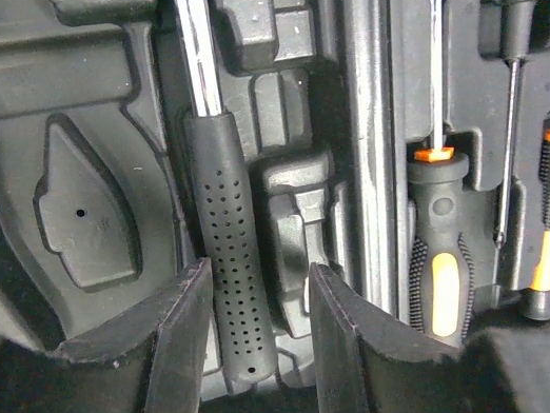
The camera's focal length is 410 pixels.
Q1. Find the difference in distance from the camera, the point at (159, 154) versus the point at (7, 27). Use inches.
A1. The camera's distance to the point at (159, 154) is greater than its distance to the point at (7, 27) by 1.0 inches.

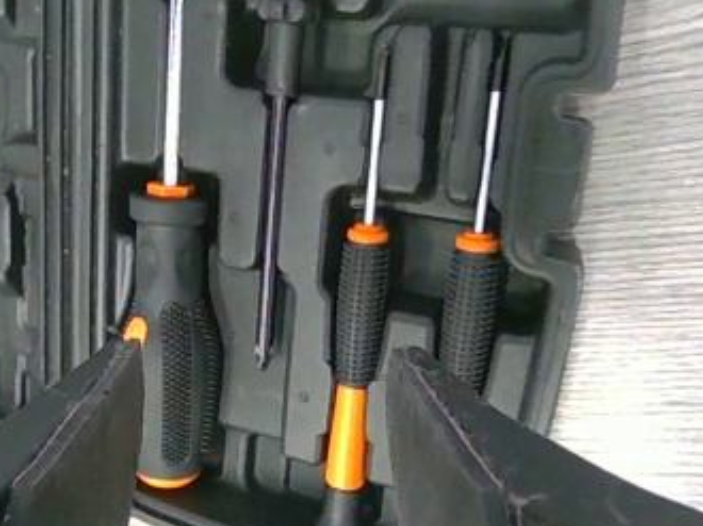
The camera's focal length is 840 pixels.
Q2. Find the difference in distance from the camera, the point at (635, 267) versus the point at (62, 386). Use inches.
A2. The camera's distance to the point at (635, 267) is greater than its distance to the point at (62, 386) by 4.6 inches.

